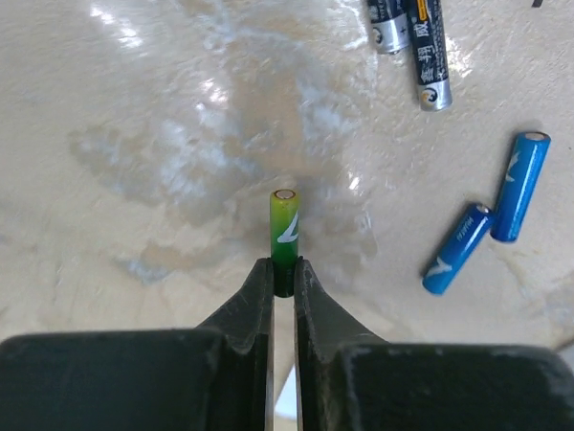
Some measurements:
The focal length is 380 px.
Measured in 3D, the distance from the spot at pixel <288, 343> to the spot at pixel <306, 266> is 8 cm.
The spot at pixel <306, 266> has a depth from the camera of 13 cm.
The z-distance from the camera to the spot at pixel <288, 343> is 19 cm.
When the spot at pixel <236, 283> and the spot at pixel <354, 131> are compared by camera distance, the farther is the spot at pixel <236, 283>.
Along the camera's viewing axis, the spot at pixel <213, 262> is 16 cm out.
The estimated depth of the spot at pixel <532, 253> from the camera is 16 cm.
The camera sees the spot at pixel <436, 216> at a depth of 15 cm.
